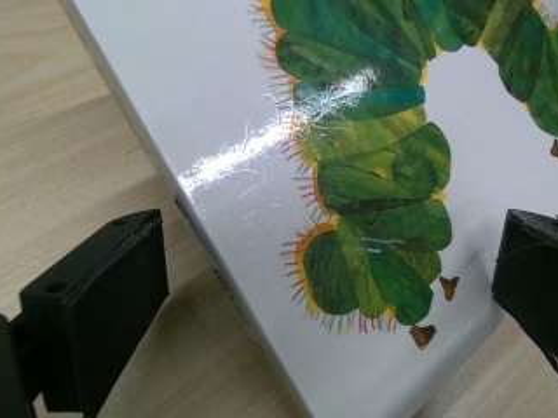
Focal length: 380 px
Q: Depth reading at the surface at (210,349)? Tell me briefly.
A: Looks like 10.1 centimetres.
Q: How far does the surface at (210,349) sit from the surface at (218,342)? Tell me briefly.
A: My estimate is 0.3 centimetres.
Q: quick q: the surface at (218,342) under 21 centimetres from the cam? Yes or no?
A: yes
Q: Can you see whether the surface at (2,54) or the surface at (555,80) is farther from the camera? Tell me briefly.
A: The more distant is the surface at (2,54).
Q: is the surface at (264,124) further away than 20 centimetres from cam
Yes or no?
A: no
